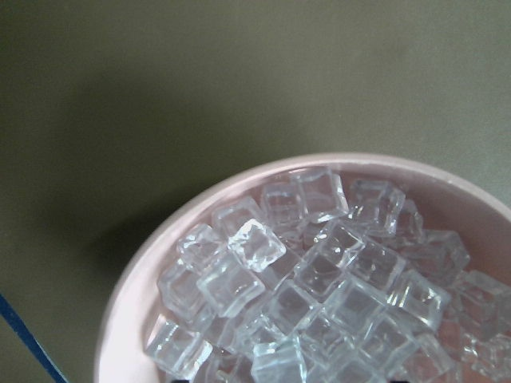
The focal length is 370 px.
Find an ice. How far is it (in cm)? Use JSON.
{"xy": [178, 350], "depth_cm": 19.6}
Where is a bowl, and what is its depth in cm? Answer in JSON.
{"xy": [451, 203], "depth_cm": 16.2}
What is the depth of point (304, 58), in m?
0.222
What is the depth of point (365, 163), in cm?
13.6
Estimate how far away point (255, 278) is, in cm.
18.3
